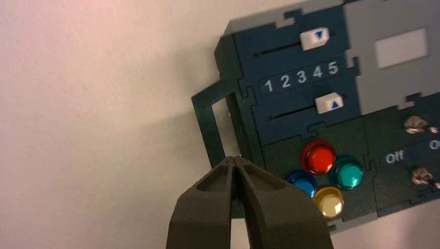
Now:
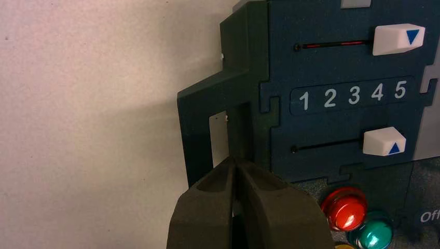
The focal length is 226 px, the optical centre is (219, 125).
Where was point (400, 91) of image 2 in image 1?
[332, 69]
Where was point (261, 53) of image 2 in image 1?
[234, 62]
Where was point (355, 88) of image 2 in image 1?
[300, 72]
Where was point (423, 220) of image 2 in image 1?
[389, 161]
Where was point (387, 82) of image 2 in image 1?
[321, 65]
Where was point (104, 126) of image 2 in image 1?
[146, 135]
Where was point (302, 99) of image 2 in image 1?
[267, 85]
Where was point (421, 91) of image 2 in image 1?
[347, 66]
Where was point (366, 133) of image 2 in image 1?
[315, 99]
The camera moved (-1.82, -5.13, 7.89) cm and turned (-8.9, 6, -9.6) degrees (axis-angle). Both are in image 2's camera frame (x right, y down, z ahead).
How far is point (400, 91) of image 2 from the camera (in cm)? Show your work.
Same point in image 1: (332, 69)
Lens distortion: small
Without the rotation = (332, 69) rotated by (8.9, -6, 9.6) degrees = (319, 52)
Disparity in x = 319 - 400 = -81 px
Pixels from centre = 319 - 219 = 100 px
Depth = (focal length * move right - pixels from centre * move ahead) / disparity = (226 * (-1.82) - 100 * 7.89) / (-81) = (-411.32 - 789) / (-81) = -1200.32 / (-81) = 14.8 cm
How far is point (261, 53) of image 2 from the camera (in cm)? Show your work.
Same point in image 1: (234, 62)
Lens distortion: small
Without the rotation = (234, 62) rotated by (8.9, -6, 9.6) degrees = (224, 24)
Disparity in x = 224 - 261 = -37 px
Pixels from centre = 224 - 219 = 5 px
Depth = (focal length * move right - pixels from centre * move ahead) / disparity = (226 * (-1.82) - 5 * 7.89) / (-37) = (-411.32 - 39.45) / (-37) = -450.77 / (-37) = 12.2 cm
